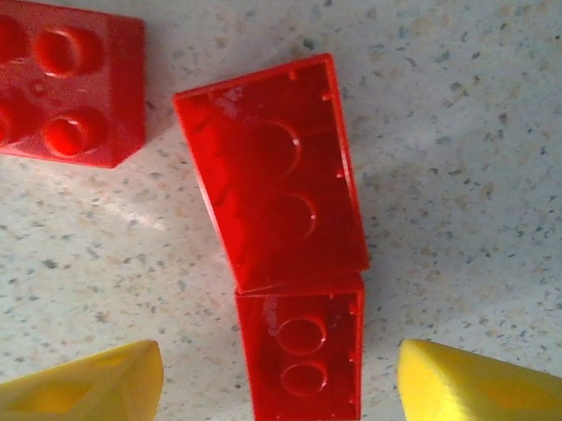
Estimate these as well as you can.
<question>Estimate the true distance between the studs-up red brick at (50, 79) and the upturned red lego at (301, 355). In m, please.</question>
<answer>0.089 m.</answer>
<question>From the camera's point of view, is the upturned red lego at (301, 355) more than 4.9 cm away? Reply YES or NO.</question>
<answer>YES.</answer>
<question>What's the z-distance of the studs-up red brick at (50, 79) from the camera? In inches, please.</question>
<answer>3.0 in.</answer>
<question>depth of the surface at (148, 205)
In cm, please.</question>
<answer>10.8 cm.</answer>
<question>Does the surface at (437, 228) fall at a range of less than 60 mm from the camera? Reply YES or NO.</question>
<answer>NO.</answer>
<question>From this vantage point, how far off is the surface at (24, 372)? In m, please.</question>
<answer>0.136 m.</answer>
